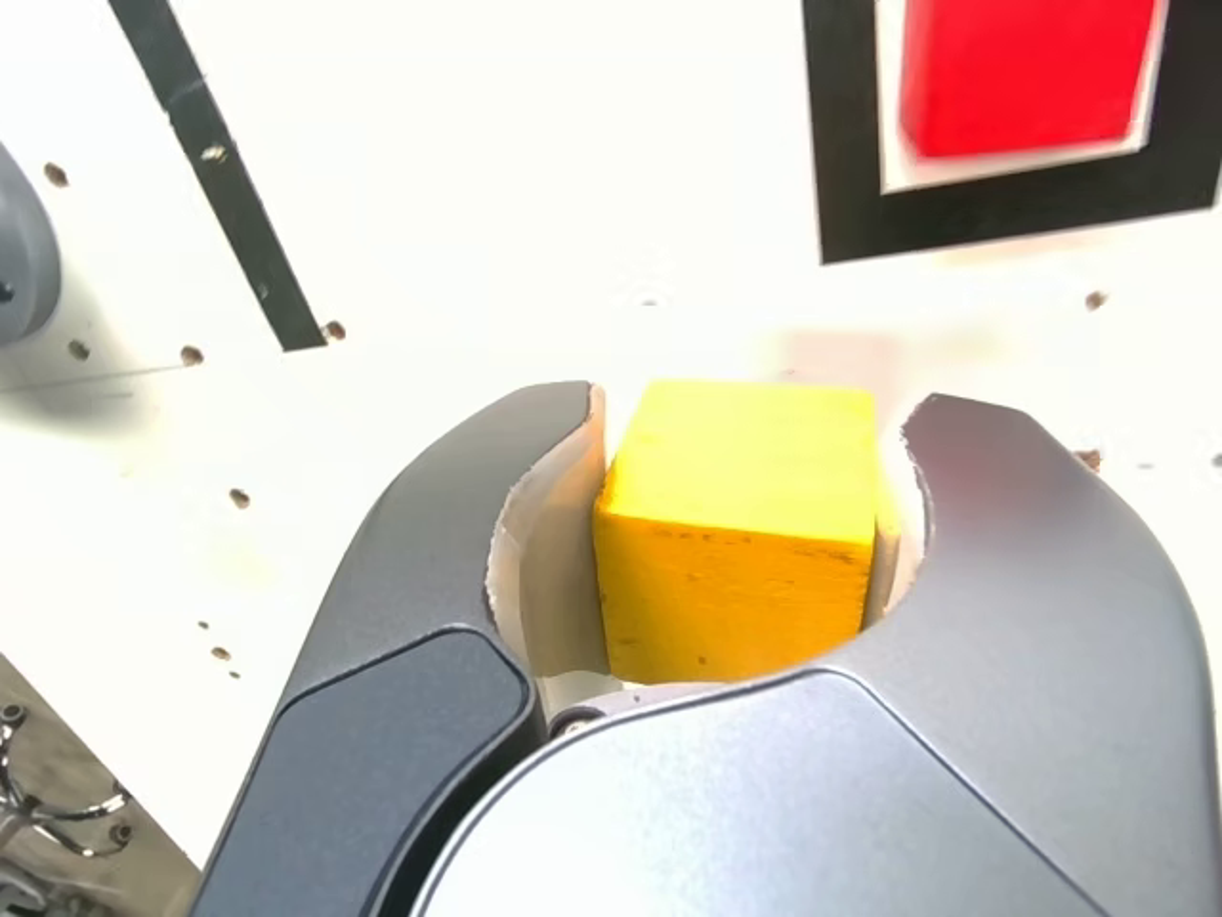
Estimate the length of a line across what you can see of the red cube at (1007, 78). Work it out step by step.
Real size ≈ 5.3 cm
Endpoints: (904, 78), (1138, 78)
Apparent size = 1138 − 904 = 234 px
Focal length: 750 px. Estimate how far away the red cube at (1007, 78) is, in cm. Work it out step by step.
Depth = focal length × real size ÷ apparent size = 750 × 5.3 ÷ 234 = 17.0 cm
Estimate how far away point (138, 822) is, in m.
2.19
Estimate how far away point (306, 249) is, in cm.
24.7
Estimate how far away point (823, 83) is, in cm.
19.1
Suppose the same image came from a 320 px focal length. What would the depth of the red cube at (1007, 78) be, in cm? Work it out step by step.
Depth = focal length × real size ÷ apparent size = 320 × 5.3 ÷ 234 = 7.2 cm
